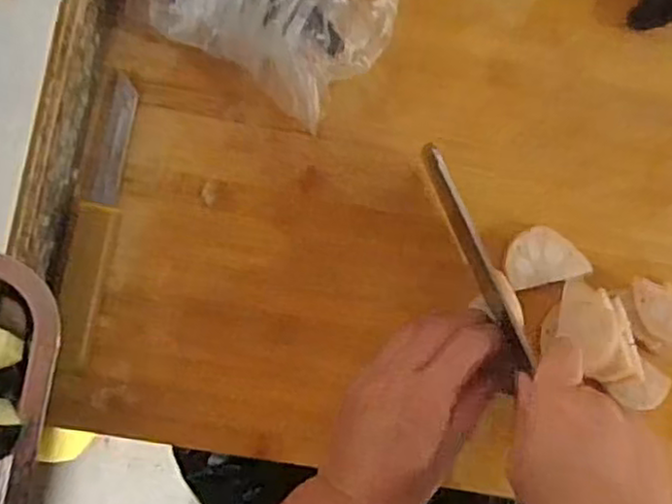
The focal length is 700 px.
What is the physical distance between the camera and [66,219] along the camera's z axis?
440 millimetres

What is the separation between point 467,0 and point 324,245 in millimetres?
185

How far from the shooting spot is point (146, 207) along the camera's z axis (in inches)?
17.49

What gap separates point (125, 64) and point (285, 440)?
255 millimetres

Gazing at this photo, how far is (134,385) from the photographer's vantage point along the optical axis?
1.437ft

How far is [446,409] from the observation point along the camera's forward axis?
364mm

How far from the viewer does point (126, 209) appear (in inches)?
17.42

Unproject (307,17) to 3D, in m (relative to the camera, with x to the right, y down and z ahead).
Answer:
(-0.014, -0.131, 0.396)

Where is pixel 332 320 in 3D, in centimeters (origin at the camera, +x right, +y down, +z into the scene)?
(0.0, 4.4, 45.0)

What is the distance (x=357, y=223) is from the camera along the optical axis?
0.449 meters

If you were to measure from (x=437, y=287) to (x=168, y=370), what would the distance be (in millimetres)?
172

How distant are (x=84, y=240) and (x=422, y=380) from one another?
0.716 feet

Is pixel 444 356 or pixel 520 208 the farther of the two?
pixel 520 208

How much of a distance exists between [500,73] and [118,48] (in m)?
0.241

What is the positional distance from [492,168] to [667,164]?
11.6 centimetres

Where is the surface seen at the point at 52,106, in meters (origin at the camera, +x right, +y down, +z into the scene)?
(-0.144, -0.076, 0.382)

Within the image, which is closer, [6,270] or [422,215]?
[6,270]

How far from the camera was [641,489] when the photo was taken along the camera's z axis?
32.4cm

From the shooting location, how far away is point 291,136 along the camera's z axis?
44.8cm

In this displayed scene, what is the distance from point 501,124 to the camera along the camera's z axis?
1.474 ft

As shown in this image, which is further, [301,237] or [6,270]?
[301,237]
